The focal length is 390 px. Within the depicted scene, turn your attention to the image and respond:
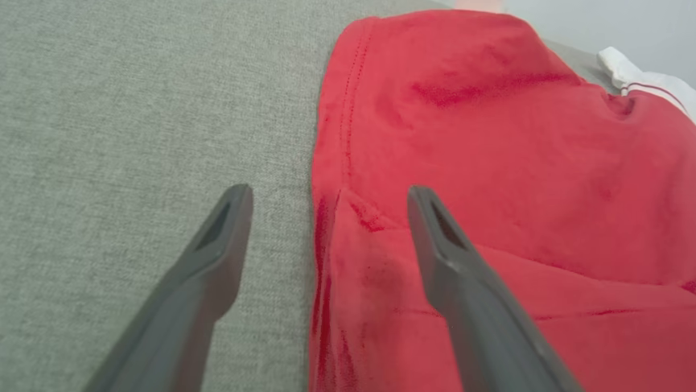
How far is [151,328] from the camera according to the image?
6.4cm

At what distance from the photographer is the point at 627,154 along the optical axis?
239mm

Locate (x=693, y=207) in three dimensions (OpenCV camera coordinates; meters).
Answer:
(0.193, 0.006, 0.225)

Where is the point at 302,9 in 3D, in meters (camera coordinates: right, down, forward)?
(-0.028, -0.116, 0.234)

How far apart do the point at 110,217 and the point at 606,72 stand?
1.304ft

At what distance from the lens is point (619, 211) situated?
21.3cm

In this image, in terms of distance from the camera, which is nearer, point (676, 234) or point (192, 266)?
point (192, 266)

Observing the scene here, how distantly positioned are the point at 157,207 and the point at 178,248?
1.7cm

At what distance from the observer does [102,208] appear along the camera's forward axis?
0.400 ft

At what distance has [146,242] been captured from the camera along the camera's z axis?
4.76 inches

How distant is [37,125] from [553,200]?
227 millimetres

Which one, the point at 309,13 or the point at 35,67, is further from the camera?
the point at 309,13

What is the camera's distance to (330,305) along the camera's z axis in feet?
0.415

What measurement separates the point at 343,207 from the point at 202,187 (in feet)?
0.173

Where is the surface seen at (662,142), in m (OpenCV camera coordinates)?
(0.202, -0.034, 0.258)

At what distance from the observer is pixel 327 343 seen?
0.403 feet

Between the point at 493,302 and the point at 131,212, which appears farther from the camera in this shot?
the point at 131,212

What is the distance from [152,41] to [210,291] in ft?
0.489

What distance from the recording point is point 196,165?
0.467 ft

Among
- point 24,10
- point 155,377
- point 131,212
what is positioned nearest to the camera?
point 155,377

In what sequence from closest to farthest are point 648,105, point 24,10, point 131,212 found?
point 131,212
point 24,10
point 648,105

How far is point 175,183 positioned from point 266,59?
8.8cm

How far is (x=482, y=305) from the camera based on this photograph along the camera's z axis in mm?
77
